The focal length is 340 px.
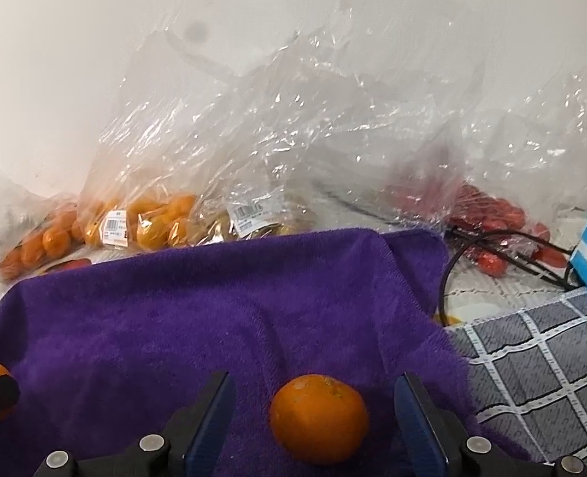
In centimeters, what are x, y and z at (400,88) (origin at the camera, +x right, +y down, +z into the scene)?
(6.3, -9.4, 18.4)

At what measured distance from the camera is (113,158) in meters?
0.330

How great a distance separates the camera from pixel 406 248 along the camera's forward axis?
242 millimetres

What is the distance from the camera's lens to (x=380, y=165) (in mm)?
237

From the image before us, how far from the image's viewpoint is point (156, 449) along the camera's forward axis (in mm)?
64

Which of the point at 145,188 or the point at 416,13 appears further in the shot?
the point at 145,188

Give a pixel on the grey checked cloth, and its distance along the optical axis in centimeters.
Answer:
[582,412], 11.0 centimeters

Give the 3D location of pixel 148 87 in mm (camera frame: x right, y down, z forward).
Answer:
(-143, -154, 288)

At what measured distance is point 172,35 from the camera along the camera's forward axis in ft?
0.791

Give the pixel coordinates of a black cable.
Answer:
[444,286]

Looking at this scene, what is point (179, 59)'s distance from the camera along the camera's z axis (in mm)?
263

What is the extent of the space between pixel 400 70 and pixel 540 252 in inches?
7.72

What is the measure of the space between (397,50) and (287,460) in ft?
0.716

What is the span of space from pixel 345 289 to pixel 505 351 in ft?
0.364

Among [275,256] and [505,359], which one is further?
[275,256]

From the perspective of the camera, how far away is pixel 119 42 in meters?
0.324

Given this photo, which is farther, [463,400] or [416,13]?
[416,13]

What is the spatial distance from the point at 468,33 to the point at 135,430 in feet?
1.538

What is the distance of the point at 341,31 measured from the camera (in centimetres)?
14.6

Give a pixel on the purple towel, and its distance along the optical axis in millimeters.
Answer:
(200, 314), 223 millimeters
